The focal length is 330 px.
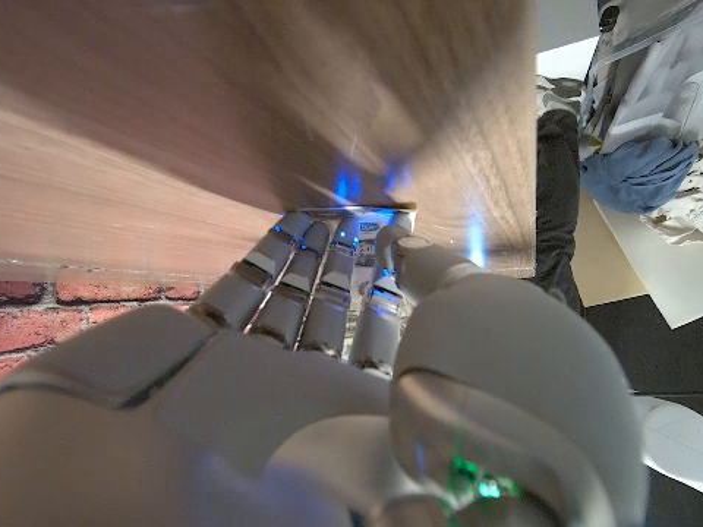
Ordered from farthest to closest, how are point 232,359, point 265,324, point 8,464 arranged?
point 265,324
point 232,359
point 8,464

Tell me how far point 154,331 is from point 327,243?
7.7 centimetres

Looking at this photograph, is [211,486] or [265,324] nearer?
[211,486]

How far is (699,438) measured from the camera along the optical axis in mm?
321

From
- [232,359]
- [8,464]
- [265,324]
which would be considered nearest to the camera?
[8,464]

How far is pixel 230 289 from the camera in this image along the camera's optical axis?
9.9 cm

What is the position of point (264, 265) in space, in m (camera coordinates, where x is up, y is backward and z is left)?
(-0.001, -0.113, 0.030)

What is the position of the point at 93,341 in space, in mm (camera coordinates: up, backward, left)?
(-14, -61, 48)

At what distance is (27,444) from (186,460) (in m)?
0.022

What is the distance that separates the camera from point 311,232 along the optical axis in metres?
0.134

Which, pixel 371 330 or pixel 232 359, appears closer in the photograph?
pixel 232 359

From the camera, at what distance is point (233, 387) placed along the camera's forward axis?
2.46 inches

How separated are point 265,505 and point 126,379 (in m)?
0.032

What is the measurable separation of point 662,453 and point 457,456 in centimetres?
42.3

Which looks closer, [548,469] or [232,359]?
[548,469]

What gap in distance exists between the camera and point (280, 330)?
100 mm

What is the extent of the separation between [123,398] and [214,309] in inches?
1.48

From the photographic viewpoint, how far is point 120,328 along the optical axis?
0.213ft

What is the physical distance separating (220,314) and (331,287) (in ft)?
0.130

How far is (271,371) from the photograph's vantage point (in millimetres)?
66

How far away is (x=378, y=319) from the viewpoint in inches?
4.41

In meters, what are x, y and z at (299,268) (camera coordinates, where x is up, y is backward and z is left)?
(-0.002, -0.119, 0.019)

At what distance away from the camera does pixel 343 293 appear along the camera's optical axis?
118mm
